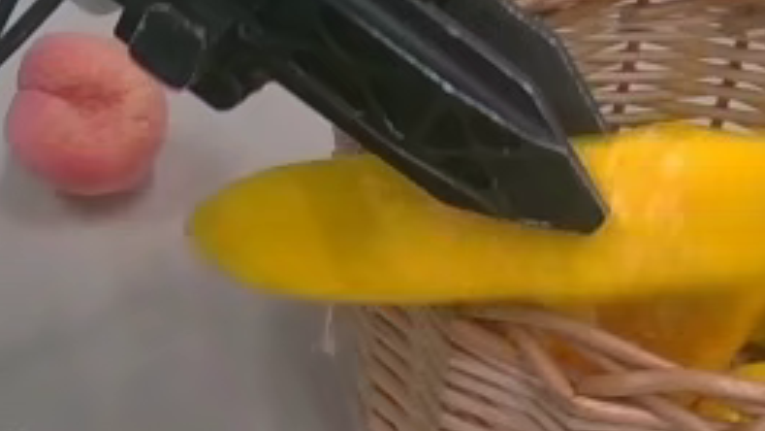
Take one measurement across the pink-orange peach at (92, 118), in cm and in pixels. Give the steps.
Actual span: about 5.0 cm
Edges: (14, 99), (163, 136)
Span in pixels = sqrt((163 - 14)^2 + (136 - 99)^2) = 154 px
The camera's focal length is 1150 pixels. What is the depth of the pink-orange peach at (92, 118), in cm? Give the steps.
Depth = focal length * actual span / span in pixels = 1150 * 5.0 / 154 = 37.3 cm
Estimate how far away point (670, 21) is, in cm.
35.4
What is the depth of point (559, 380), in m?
0.23
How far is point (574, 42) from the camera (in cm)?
34.8
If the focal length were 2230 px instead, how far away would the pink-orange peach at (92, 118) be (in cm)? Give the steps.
Depth = focal length * actual span / span in pixels = 2230 * 5.0 / 154 = 72.4 cm
